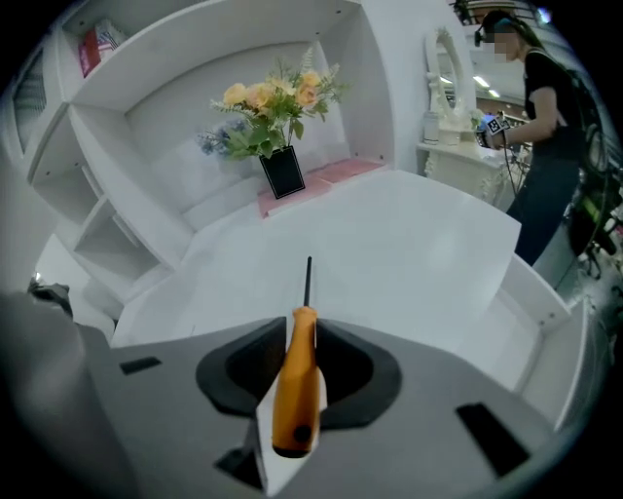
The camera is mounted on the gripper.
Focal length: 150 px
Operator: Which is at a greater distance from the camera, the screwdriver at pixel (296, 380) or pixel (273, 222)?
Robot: pixel (273, 222)
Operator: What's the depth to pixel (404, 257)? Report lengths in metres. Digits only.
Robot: 0.173
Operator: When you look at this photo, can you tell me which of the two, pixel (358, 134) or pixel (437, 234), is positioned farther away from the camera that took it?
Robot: pixel (358, 134)
